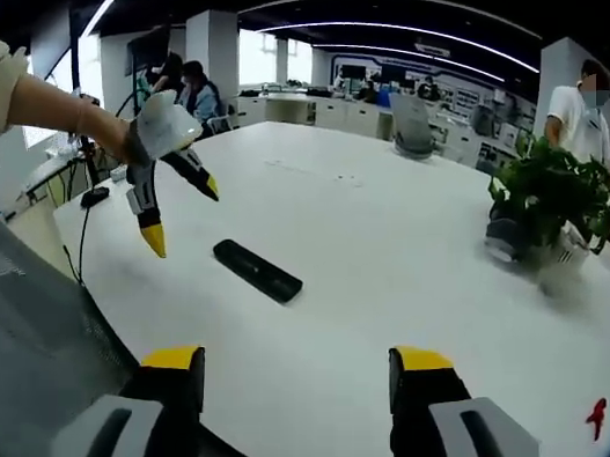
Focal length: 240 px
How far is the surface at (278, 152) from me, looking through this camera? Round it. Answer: ~81 centimetres
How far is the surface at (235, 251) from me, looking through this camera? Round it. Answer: ~35 centimetres
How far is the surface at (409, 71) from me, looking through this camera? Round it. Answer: ~449 centimetres
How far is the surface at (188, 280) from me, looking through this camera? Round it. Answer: ~32 centimetres
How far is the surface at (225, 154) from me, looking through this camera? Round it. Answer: ~79 centimetres
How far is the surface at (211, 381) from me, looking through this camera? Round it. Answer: ~20 centimetres
